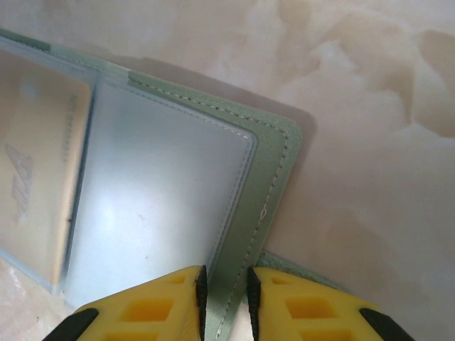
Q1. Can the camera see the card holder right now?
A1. Yep.

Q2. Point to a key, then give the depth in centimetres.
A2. Not in the image.

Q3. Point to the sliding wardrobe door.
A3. Can't see any sliding wardrobe door.

